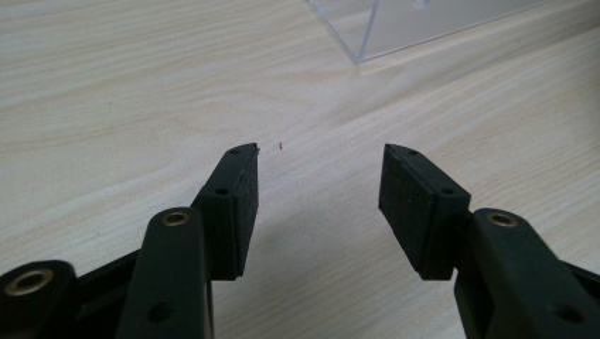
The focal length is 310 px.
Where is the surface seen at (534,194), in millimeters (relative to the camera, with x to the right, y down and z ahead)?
(108, 11, 141)

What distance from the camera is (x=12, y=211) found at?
122 mm

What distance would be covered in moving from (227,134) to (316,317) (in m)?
0.088

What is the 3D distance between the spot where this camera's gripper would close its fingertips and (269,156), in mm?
39

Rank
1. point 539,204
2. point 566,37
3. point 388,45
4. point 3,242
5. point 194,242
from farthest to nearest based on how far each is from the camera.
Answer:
point 566,37
point 388,45
point 539,204
point 3,242
point 194,242

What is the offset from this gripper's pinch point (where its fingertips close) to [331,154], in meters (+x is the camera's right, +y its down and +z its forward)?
(0.010, -0.002, 0.036)

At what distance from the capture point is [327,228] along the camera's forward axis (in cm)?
12.7

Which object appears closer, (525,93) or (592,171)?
(592,171)

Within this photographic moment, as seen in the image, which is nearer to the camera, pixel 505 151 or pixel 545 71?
pixel 505 151

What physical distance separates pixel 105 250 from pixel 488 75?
0.692 ft

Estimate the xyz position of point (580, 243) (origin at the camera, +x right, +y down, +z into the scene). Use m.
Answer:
(0.121, 0.032, 0.131)

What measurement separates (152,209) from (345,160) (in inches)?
3.41

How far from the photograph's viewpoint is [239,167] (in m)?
0.089

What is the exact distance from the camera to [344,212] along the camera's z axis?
0.131 metres

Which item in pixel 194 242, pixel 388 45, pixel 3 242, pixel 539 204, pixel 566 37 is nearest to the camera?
pixel 194 242

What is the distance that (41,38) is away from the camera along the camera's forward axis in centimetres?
16.7

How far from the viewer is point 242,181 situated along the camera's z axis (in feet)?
0.278

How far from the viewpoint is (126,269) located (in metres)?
0.067

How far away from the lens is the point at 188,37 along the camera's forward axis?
0.174 metres

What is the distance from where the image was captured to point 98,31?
172 mm

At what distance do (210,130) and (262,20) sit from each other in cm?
8.4

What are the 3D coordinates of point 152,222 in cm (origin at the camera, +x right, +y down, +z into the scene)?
(-3.4, 1.2, 6.9)

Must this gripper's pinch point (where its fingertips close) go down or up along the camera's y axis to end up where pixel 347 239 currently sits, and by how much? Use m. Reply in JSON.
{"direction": "down", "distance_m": 0.033}

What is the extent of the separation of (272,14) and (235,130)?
8.8 centimetres

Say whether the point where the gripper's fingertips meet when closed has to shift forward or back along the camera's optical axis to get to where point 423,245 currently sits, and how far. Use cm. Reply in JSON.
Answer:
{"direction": "back", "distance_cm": 2.7}

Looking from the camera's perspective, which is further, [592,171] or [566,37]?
[566,37]

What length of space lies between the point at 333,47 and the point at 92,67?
0.131 meters
